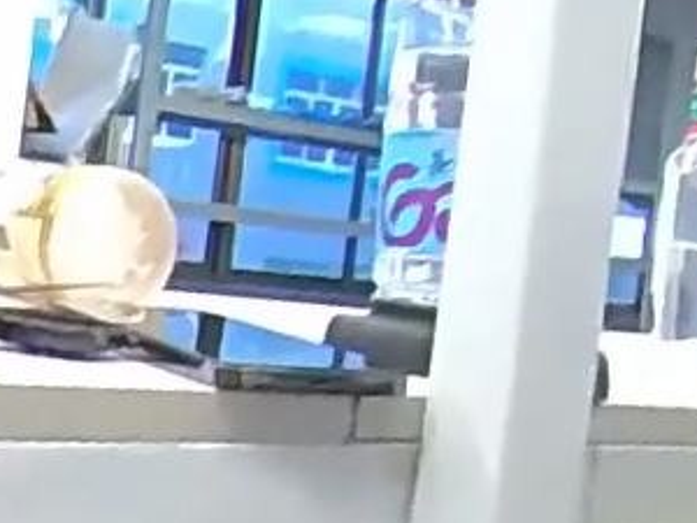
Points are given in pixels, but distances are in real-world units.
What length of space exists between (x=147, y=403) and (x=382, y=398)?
0.09m

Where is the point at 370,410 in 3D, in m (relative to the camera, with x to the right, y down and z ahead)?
(0.007, 0.049, 0.474)

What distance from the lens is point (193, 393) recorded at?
1.412 ft

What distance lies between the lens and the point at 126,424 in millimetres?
416

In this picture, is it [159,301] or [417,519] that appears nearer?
[417,519]

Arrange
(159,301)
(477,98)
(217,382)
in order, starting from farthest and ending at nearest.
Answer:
(159,301)
(477,98)
(217,382)

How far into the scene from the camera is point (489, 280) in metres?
0.47

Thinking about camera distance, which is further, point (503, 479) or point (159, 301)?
point (159, 301)

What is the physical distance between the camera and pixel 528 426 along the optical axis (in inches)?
18.25

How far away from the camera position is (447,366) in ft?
1.58

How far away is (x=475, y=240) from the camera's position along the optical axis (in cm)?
47.8

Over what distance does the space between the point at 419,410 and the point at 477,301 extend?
0.144 ft

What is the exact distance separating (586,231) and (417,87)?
0.546 ft

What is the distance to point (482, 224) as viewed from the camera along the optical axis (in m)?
0.48

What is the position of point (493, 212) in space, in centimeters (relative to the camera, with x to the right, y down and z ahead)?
(4.8, -1.6, 47.2)

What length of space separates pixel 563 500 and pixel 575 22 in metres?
0.15

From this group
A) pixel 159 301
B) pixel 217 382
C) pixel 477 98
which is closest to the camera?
pixel 217 382

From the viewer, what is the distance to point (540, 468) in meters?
0.47

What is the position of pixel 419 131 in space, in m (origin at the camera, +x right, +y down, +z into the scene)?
(0.030, -0.055, 0.608)

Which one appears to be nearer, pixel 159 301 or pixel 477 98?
pixel 477 98

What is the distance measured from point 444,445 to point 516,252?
70 mm

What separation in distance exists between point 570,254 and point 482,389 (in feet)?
0.17

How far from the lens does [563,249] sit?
46.1cm
